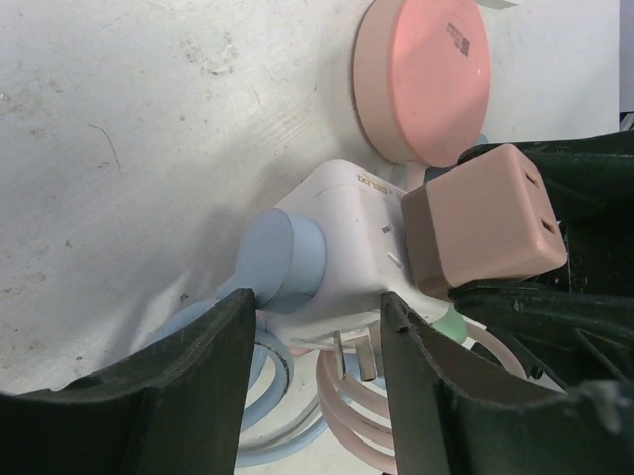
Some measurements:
If you kept only the pixel columns with index above width / 2, would the round pink disc at (422, 76) still be visible?
[A] no [B] yes
Answer: B
Cutting the print down the middle and keeping only the left piece, would you still have most of the pink plug at (484, 218)?
[A] no [B] yes
Answer: A
If someone who confuses left with right were asked to point at the object on the right here, which would they point at, the pink plug at (484, 218) or the white cube socket at (351, 254)?
[A] the white cube socket [B] the pink plug
Answer: A
Using screen coordinates where y increases downward, is the dy needed to move a cursor from the round pink disc at (422, 76) to the pink plug at (484, 218) negative or positive?
[A] positive [B] negative
Answer: A
